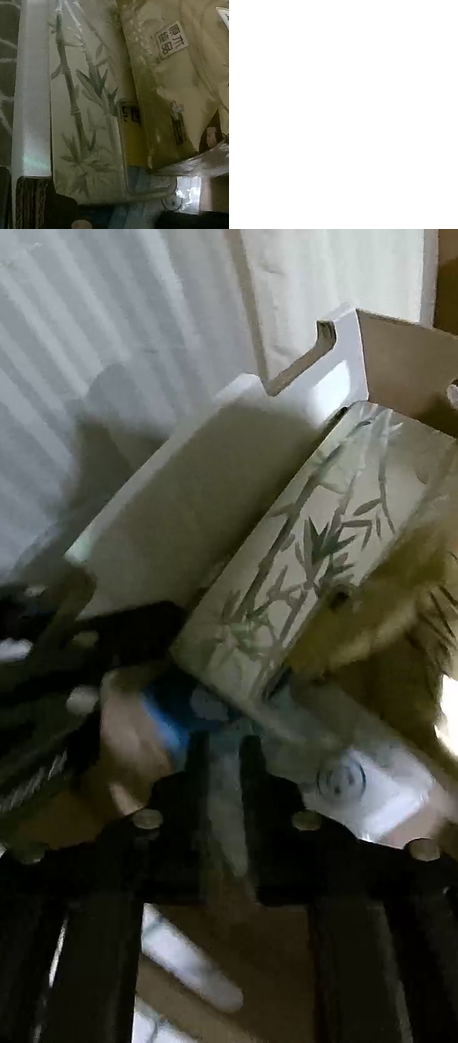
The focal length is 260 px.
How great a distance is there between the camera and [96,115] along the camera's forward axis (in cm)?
14.9

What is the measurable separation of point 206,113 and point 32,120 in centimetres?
8.4

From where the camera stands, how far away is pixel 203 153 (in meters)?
0.126

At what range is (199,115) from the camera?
128 mm

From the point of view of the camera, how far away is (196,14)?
142 mm

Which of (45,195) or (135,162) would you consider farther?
(135,162)

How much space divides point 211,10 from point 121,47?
0.223 ft

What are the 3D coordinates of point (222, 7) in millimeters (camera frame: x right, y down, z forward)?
(70, -61, 141)

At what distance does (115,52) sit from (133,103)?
0.037 meters

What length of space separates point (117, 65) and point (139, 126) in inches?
1.63

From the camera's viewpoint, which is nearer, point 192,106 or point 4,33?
point 192,106

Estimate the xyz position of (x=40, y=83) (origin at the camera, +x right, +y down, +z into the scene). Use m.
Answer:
(-0.027, -0.012, 0.094)

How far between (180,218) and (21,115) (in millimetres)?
96

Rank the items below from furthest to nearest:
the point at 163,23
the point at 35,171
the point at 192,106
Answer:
1. the point at 163,23
2. the point at 192,106
3. the point at 35,171

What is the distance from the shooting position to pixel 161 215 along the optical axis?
143 mm

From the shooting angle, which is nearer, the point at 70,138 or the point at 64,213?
the point at 64,213

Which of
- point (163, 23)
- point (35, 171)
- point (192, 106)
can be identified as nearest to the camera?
point (35, 171)

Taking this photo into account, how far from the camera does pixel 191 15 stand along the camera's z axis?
0.143m

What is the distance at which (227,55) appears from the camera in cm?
13.1

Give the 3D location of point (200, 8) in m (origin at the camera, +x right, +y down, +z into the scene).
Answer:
(0.054, -0.059, 0.142)

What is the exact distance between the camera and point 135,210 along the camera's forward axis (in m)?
0.143

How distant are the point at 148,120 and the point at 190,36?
0.053 m

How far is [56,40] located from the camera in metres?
0.157
